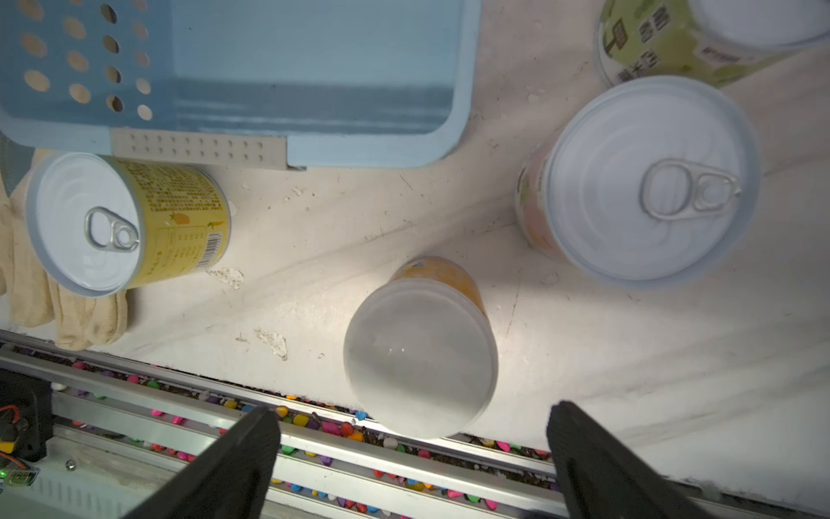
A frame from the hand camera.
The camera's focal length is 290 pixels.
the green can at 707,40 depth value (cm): 11
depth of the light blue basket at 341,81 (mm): 184
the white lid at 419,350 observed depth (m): 0.12
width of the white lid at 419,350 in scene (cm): 6
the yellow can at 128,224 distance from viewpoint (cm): 15
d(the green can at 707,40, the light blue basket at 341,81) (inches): 7
